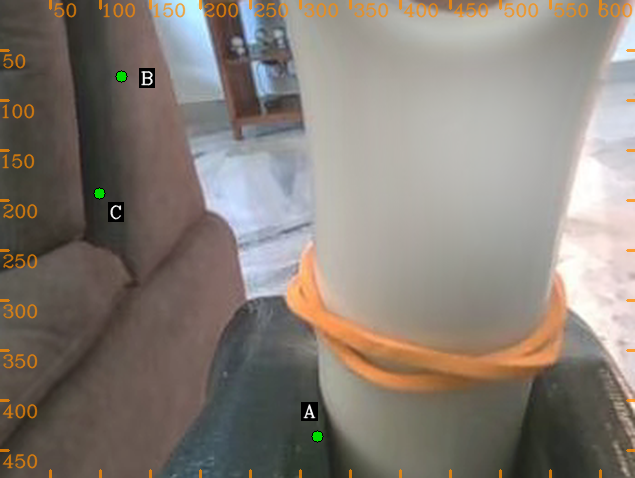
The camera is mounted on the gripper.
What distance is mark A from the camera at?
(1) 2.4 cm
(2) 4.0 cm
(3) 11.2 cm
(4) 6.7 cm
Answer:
(4) 6.7 cm
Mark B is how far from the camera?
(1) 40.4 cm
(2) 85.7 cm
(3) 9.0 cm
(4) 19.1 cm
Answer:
(2) 85.7 cm
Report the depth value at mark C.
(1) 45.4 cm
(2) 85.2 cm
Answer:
(2) 85.2 cm
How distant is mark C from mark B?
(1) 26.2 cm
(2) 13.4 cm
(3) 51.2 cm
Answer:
(2) 13.4 cm
